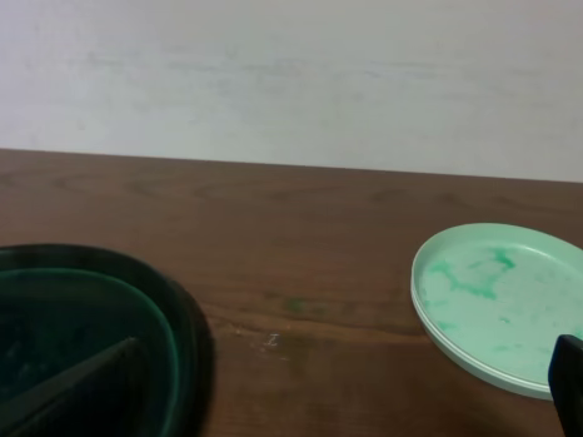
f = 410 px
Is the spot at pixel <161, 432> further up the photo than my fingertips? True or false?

False.

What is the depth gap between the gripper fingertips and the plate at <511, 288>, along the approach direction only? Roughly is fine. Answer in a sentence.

It's 24 cm.

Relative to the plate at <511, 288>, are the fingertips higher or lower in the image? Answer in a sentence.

The fingertips are lower in the image.

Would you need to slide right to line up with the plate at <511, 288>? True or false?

True.

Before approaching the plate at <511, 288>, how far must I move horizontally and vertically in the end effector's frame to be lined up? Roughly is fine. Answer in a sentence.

Move the gripper 15 cm to the right and 13 cm down.

